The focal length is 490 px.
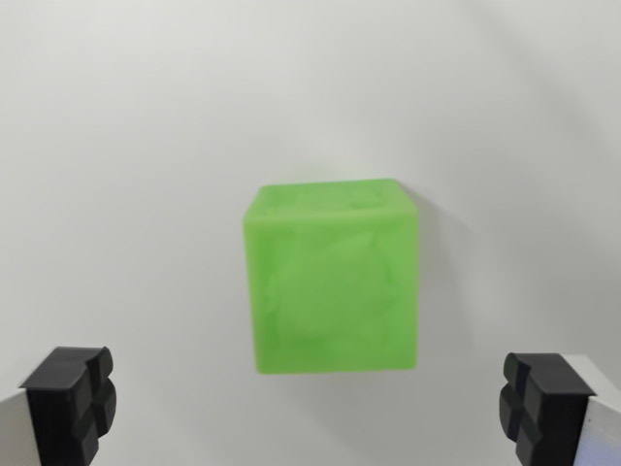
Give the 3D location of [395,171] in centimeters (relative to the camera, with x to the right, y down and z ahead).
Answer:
(3.1, -2.6, 19.9)

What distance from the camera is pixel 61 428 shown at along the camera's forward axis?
0.294ft

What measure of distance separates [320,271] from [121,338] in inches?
4.26

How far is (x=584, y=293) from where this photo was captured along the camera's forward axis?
21.4 centimetres

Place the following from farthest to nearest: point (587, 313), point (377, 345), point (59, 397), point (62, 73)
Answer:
point (587, 313) → point (62, 73) → point (377, 345) → point (59, 397)

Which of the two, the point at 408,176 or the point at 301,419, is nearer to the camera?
the point at 408,176

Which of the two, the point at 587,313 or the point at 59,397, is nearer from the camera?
the point at 59,397

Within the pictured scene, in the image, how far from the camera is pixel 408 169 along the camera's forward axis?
0.653 ft

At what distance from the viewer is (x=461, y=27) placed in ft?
0.609

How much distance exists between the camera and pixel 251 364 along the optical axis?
221mm

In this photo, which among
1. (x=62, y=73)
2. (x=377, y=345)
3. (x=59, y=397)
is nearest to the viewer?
(x=59, y=397)

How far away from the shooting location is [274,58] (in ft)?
0.615

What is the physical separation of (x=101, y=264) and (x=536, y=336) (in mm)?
191

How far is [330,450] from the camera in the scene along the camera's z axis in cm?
23.4

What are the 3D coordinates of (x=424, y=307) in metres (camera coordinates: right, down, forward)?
(0.047, 0.032, 0.215)

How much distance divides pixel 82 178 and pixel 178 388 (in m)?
0.101

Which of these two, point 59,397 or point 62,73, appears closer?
point 59,397

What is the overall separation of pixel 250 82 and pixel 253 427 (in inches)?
6.06

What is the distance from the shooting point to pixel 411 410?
22.9 centimetres

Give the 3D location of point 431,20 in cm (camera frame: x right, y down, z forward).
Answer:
(4.2, -8.0, 18.5)

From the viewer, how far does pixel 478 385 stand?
22.6cm

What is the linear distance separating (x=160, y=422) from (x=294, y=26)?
0.597 feet

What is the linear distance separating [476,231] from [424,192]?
28mm
